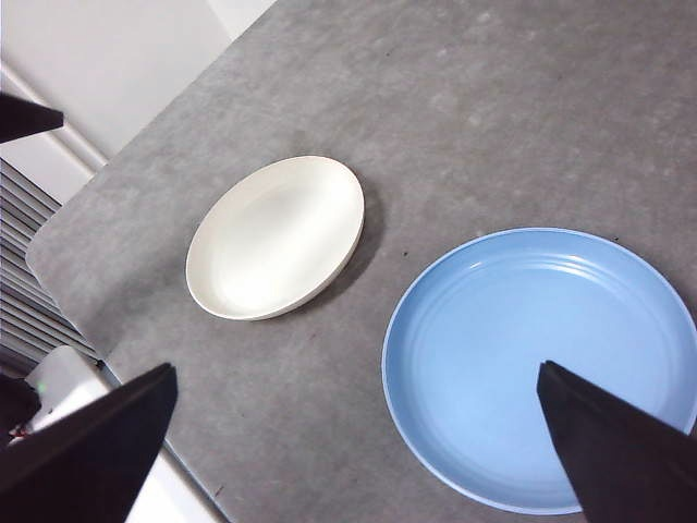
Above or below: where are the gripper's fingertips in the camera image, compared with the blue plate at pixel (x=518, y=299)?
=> The gripper's fingertips appear below the blue plate at pixel (x=518, y=299) in the camera image.
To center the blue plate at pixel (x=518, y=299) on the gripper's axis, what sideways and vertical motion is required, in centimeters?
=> Shift 12 centimeters right and 9 centimeters down.
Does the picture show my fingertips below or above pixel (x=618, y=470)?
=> The fingertips appear above pixel (x=618, y=470) in the picture.
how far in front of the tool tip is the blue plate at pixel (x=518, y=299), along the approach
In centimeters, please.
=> 23 centimeters forward.
